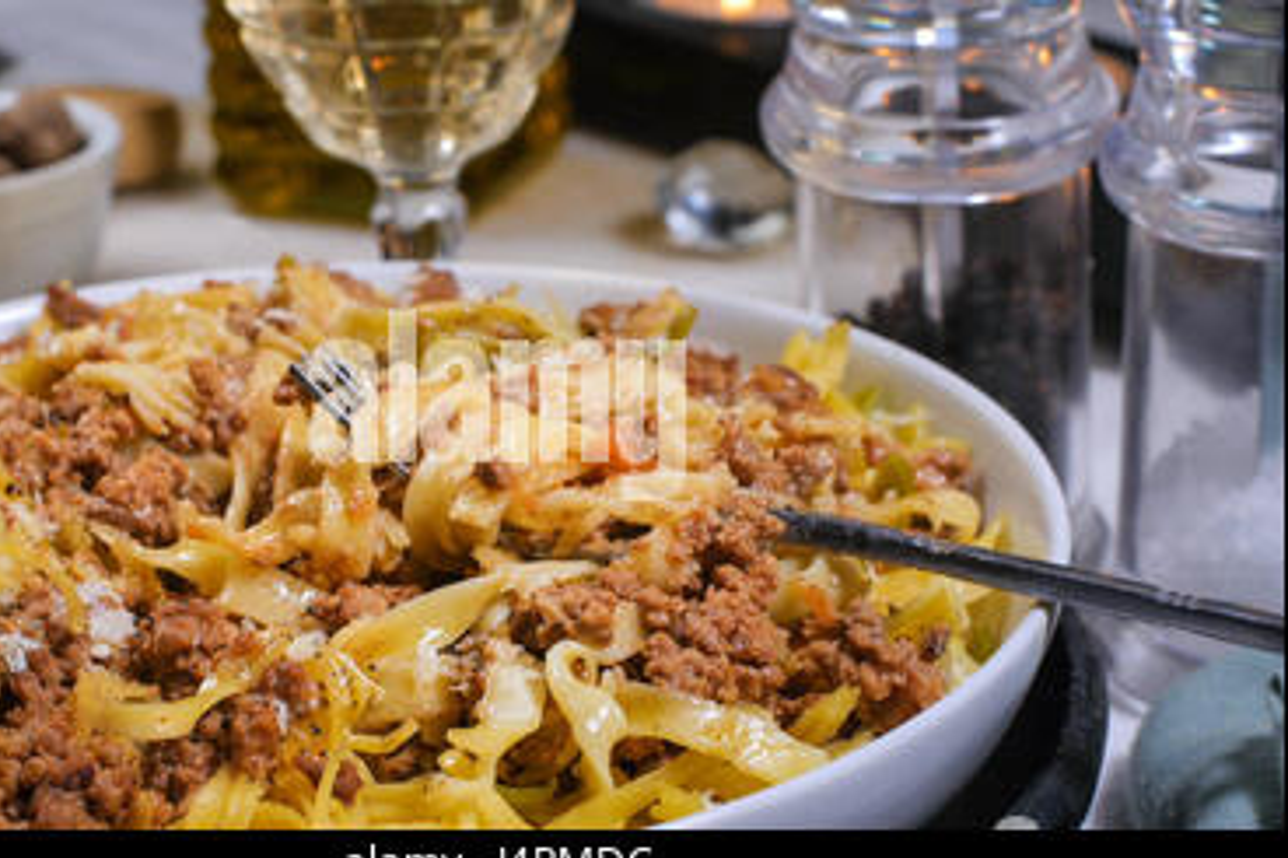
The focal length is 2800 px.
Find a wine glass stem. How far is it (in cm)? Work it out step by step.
Location: (418, 218)
Endpoints: (372, 218), (467, 218)
Apparent size = 467 − 372 = 95 px
True size ≈ 2.6 cm
Distance = focal length × true size / apparent size = 2800 × 2.6 / 95 = 76.6 cm
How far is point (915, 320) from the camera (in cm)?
73.3
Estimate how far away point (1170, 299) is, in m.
0.693
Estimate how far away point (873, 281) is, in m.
0.739
